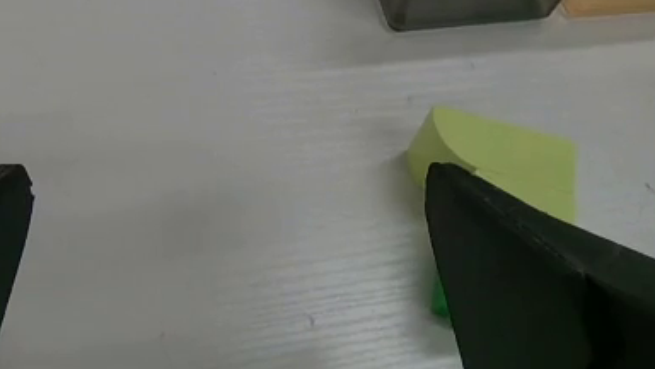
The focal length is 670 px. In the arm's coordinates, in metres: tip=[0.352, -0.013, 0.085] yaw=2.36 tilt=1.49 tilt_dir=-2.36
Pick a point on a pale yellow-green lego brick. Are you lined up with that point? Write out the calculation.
Pale yellow-green lego brick: pixel (500, 164)
Going straight down, the gripper lands at: (215, 291)
Offset right in the image ≈ 0.088 m
Offset up in the image ≈ 0.031 m
Image right, in the arm's axes = (cos(yaw), sin(yaw)) = (cos(2.36), sin(2.36)) = (-0.710, 0.704)
Image up, in the arm's axes = (-sin(yaw), cos(yaw)) = (-0.704, -0.710)
Move = offset right × image right + offset up × image up = 0.088 × (-0.710, 0.704) + 0.031 × (-0.704, -0.710) = (-0.084, 0.040) m
Goal = tip + move = (0.352, -0.013) + (-0.084, 0.040) = (0.268, 0.027) m
Distance to move = √((-0.084)² + 0.040²) = 0.093 m
Lined up (within 0.02 m)? 0.093 ≥ 0.02, so no
